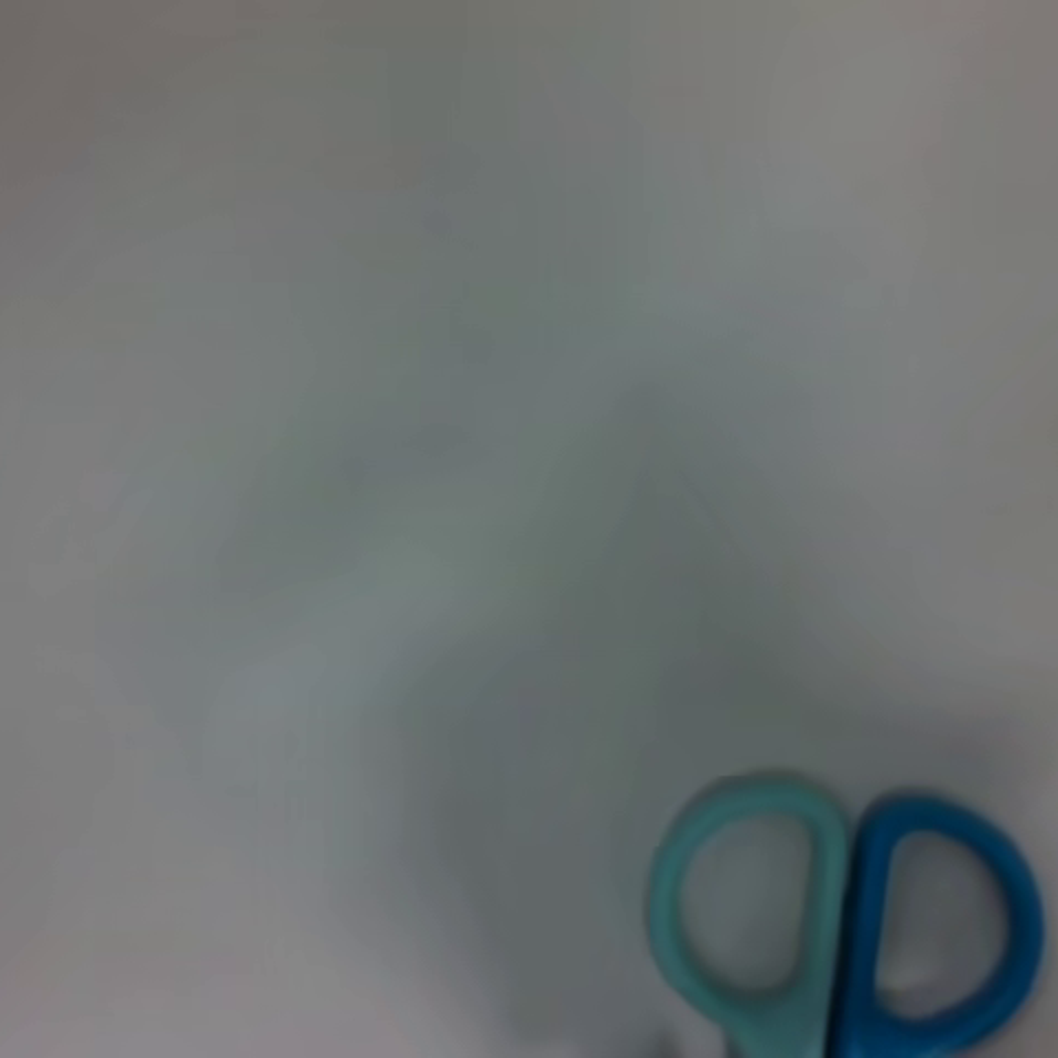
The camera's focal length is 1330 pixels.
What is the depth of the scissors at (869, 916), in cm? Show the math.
Physical span ≈ 5.3 cm
Edge pixels: (646, 916), (1043, 916)
Span in the image = 1043 − 646 = 397 px
Distance = focal length × physical span / span in the image = 1330 × 5.3 / 397 = 17.8 cm
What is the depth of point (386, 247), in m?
0.188
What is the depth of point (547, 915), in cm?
18.7
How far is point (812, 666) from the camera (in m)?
0.184
